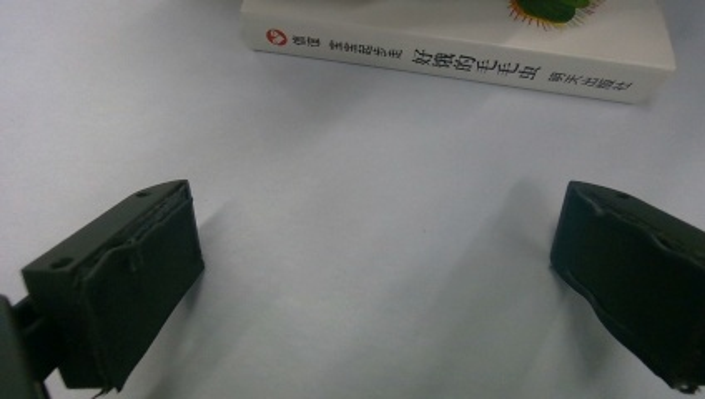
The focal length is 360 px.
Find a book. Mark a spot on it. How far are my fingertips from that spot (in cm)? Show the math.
Where the fingertips would meet: pixel (384, 206), depth ≈ 11.2 cm
Book: pixel (464, 50), depth ≈ 11.4 cm
Forward = object depth - fingertip depth = 11.4 - 11.2 = 0.2 cm
Right of the fingertips ≈ 2.6 cm
Down from the fingertips ≈ -4.9 cm
Total distance = √(forward² + right² + down²) = √(0.2² + 2.6² + (-4.9)²) = 5.6 cm
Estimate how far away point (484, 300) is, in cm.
9.3
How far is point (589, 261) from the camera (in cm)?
6.9
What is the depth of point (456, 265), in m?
0.10
